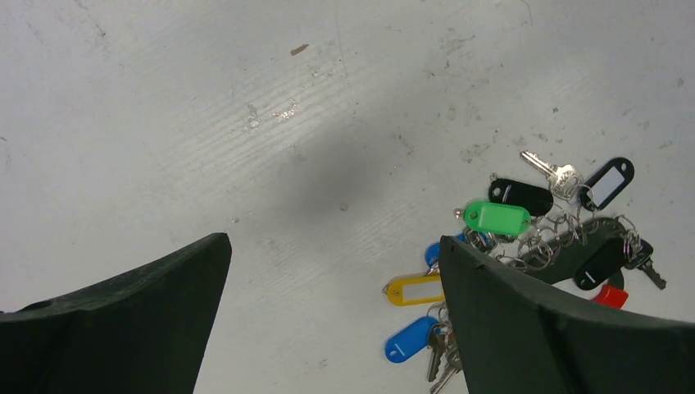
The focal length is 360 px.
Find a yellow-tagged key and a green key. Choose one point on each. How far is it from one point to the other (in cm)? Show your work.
Yellow-tagged key: at (411, 289), depth ≈ 27.0 cm
Green key: at (493, 217), depth ≈ 25.6 cm
Difference in the image plane ≈ 7.9 cm
Depth difference = 27.0 - 25.6 = 1.4 cm
Total distance = √(difference in the image plane² + depth difference²) = √(7.9² + 1.4²) = 8.0 cm
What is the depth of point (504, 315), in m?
0.09
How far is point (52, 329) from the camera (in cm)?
6.1
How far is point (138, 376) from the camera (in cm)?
8.6
